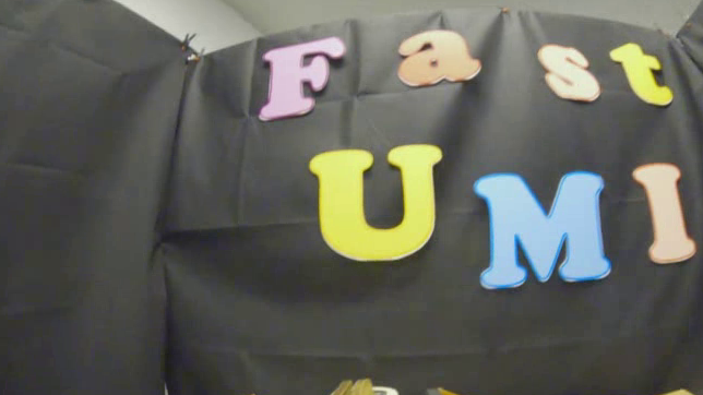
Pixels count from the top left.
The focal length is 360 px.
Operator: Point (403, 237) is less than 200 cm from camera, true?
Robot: Yes.
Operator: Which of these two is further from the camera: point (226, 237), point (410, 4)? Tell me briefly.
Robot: Looks like point (410, 4).
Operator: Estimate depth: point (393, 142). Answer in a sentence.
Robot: I'd estimate 96.3 cm.
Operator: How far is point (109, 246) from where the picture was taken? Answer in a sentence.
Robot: Point (109, 246) sits about 83.5 cm away.
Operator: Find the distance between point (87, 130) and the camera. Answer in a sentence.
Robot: It's about 81.6 cm away.
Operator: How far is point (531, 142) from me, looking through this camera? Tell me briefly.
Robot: Somewhere near 84.2 cm.
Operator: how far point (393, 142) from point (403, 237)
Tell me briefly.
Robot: Just about 30.5 cm.
